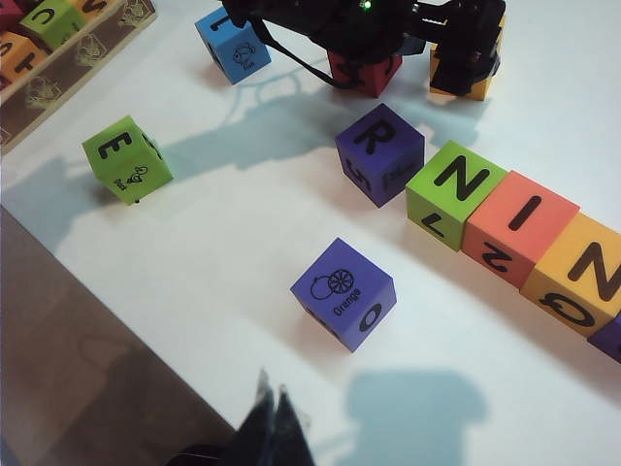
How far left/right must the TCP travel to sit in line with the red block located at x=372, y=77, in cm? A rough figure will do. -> 5 to the right
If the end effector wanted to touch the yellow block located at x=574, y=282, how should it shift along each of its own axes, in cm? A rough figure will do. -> 17 to the right, 9 down, 16 forward
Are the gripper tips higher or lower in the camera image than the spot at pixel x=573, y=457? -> higher
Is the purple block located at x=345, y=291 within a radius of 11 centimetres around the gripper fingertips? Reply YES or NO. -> NO
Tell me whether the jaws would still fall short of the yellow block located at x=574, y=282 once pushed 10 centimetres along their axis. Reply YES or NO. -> YES
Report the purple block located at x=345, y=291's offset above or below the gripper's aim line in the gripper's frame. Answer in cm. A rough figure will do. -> 11 down
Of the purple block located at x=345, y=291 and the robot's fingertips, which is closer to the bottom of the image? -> the robot's fingertips
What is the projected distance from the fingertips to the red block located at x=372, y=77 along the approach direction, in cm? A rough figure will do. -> 36
